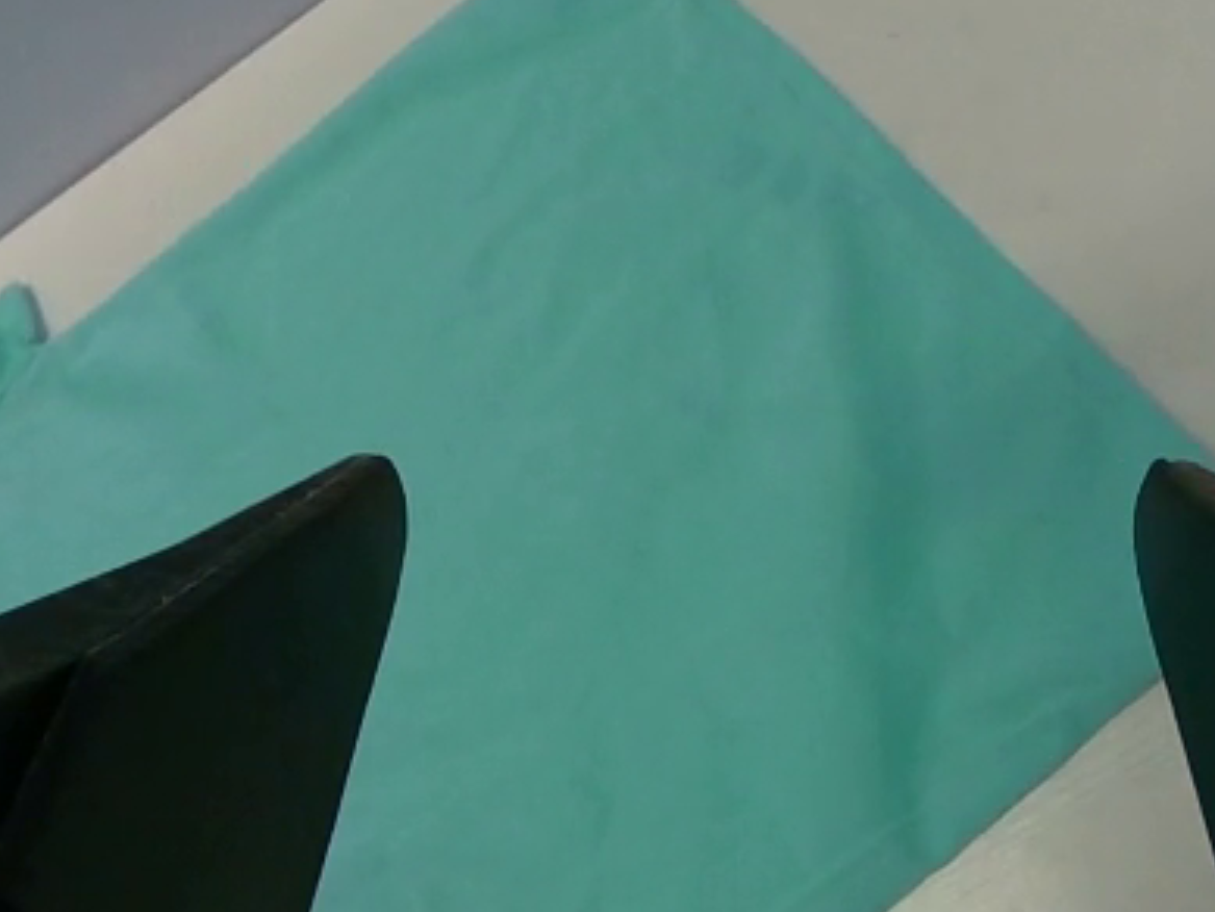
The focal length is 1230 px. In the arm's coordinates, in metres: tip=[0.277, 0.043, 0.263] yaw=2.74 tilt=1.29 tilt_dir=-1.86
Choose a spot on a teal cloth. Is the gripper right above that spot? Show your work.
Teal cloth: at (769, 473)
Going straight down, the gripper lands at: (1070, 693)
Error right in the image: about -0.100 m
Error up in the image: about 0.080 m
Image right, in the arm's axes = (cos(yaw), sin(yaw)) = (cos(2.74), sin(2.74)) = (-0.920, 0.391)
Image up, in the arm's axes = (-sin(yaw), cos(yaw)) = (-0.391, -0.920)
Move = error right * image right + error up * image up = -0.100 * (-0.920, 0.391) + 0.080 * (-0.391, -0.920) = (0.061, -0.113) m
Goal = tip + move = (0.277, 0.043) + (0.061, -0.113) = (0.338, -0.070) m
Distance to move = sqrt(0.061^2 + (-0.113)^2) = 0.128 m
Lined up (within 0.02 m)? 0.128 >= 0.02, so no
